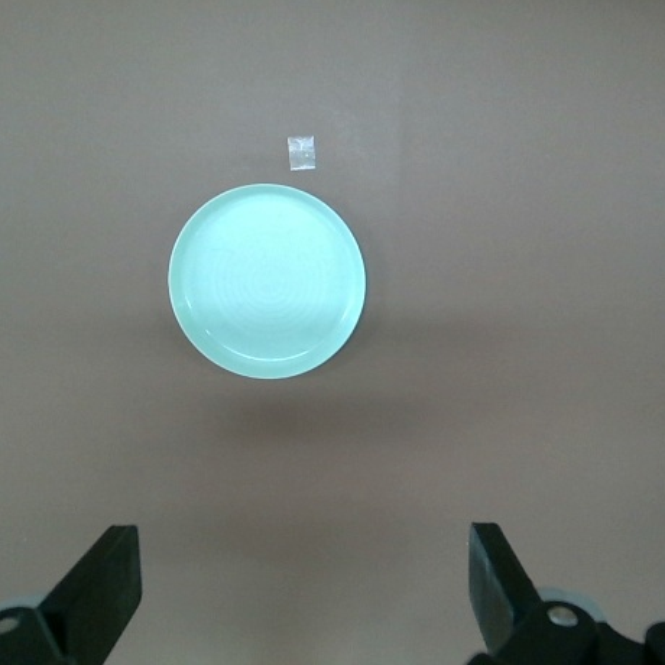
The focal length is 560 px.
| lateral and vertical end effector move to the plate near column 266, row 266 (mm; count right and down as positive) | -61, -84 |
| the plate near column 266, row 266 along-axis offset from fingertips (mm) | 384 |
